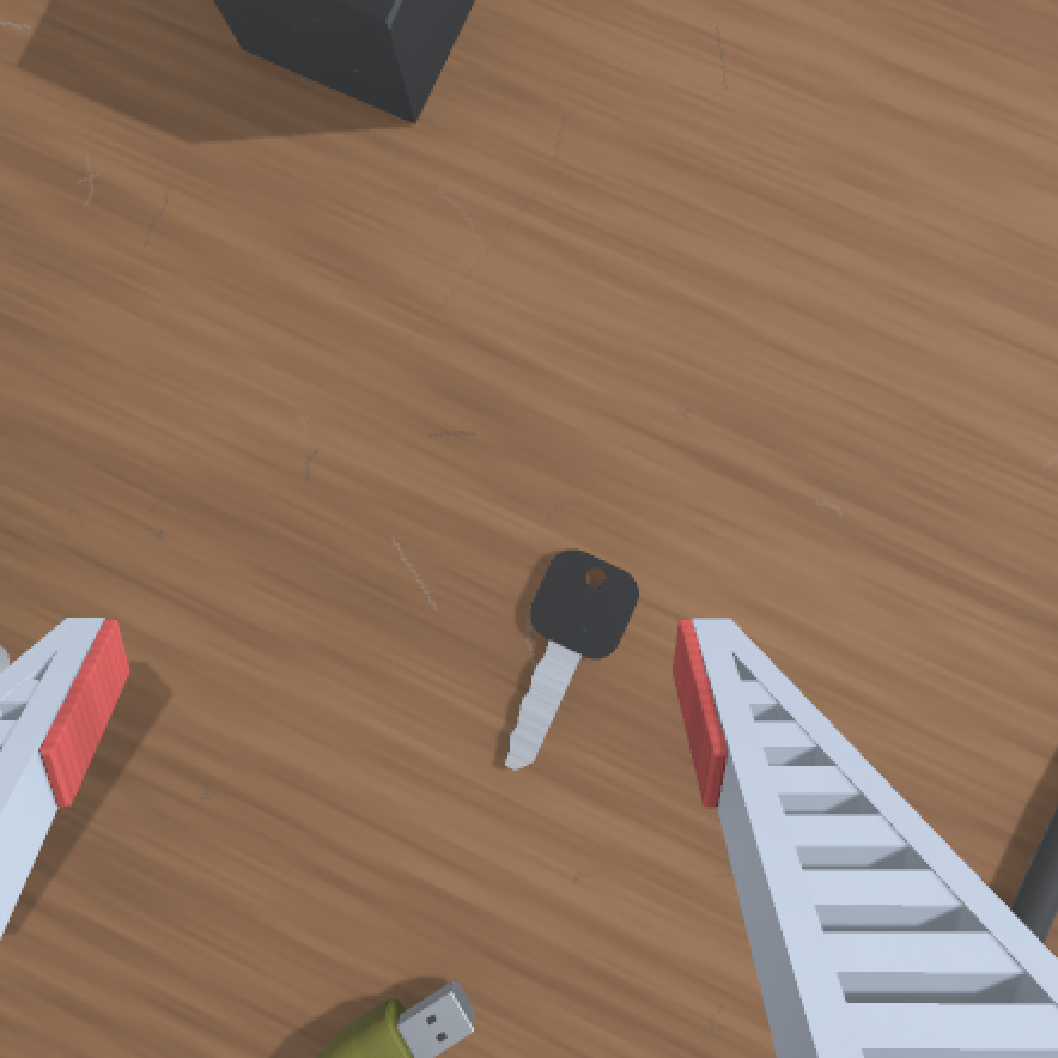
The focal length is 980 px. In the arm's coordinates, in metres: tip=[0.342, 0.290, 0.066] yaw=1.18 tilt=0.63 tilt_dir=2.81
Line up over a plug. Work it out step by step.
Plug: pixel (391, 1047)
Where the gripper would land if it went straight down: (453, 597)
Offset right in the picture ~ -0.010 m
Offset up in the picture ~ -0.080 m
Picture right, in the arm's axes = (cos(yaw), sin(yaw)) = (cos(1.18), sin(1.18)) = (0.381, 0.925)
Picture up, in the arm's axes = (-sin(yaw), cos(yaw)) = (-0.925, 0.381)
Move = offset right * picture right + offset up * picture up = -0.010 * (0.381, 0.925) + (-0.080) * (-0.925, 0.381) = (0.070, -0.040) m
New position = tip + move = (0.342, 0.290) + (0.070, -0.040) = (0.412, 0.250) m
Length of the move = sqrt(0.070**2 + (-0.040)**2) = 0.081 m
Already lined up (within 0.02 m)? 0.081 >= 0.02, so no
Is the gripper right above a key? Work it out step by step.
Key: pixel (570, 637)
Where the gripper would land if it went straight down: (453, 597)
Offset right in the picture ~ 0.024 m
Offset up in the picture ~ -0.008 m
Picture right, in the arm's axes = (cos(yaw), sin(yaw)) = (cos(1.18), sin(1.18)) = (0.381, 0.925)
Picture up, in the arm's axes = (-sin(yaw), cos(yaw)) = (-0.925, 0.381)
Move = offset right * picture right + offset up * picture up = 0.024 * (0.381, 0.925) + (-0.008) * (-0.925, 0.381) = (0.017, 0.019) m
New position = tip + move = (0.342, 0.290) + (0.017, 0.019) = (0.359, 0.309) m
Length of the move = sqrt(0.017**2 + 0.019**2) = 0.025 m
Lined up (within 0.02 m)? 0.025 >= 0.02, so no
